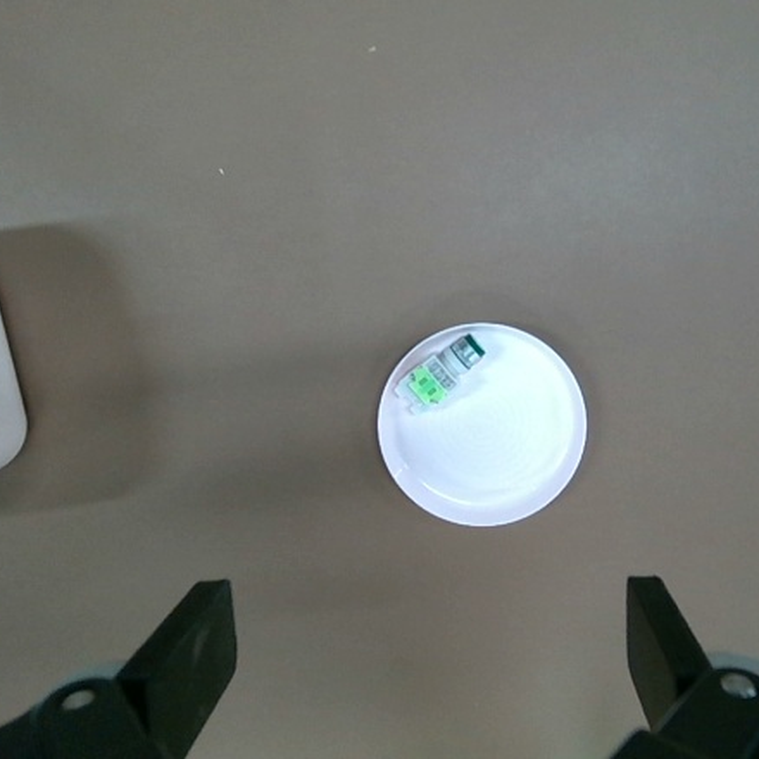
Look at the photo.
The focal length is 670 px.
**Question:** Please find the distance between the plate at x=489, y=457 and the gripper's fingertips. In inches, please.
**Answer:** 17.6

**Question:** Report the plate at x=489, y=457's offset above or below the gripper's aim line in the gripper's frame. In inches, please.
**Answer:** 3.6 down

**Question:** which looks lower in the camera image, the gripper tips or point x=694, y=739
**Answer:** point x=694, y=739

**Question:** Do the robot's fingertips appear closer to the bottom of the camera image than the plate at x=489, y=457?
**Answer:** yes

